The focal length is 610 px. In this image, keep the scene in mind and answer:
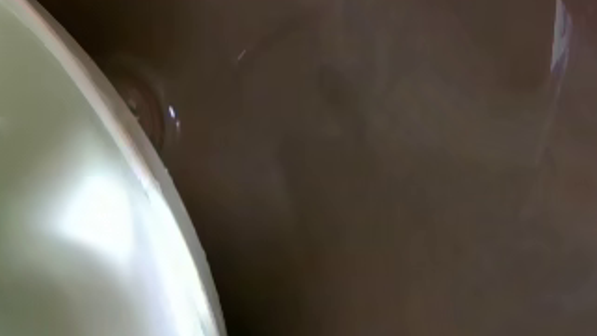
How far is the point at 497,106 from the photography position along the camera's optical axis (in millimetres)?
82

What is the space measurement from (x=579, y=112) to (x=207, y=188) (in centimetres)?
5.2

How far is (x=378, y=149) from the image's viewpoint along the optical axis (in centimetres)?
8.7

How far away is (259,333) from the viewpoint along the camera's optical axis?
9.8cm

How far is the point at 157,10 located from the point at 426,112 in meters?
0.042

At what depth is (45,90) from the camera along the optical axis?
8.9cm

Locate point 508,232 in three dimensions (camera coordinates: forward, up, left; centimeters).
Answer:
(8.6, -0.9, -2.8)

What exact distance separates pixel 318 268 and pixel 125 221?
0.031 metres

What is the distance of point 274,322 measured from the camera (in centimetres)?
9.7

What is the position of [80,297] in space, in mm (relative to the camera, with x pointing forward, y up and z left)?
(97, -21, 36)

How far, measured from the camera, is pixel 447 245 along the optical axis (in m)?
0.089

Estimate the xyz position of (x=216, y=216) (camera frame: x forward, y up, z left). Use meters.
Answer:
(0.094, -0.008, 0.013)

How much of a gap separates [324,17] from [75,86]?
38mm

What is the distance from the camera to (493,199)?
86 millimetres

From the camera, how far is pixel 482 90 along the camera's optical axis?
8.2cm

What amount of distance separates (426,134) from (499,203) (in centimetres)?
1.4

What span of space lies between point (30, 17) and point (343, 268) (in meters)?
0.061

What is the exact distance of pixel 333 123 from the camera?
8.7 centimetres
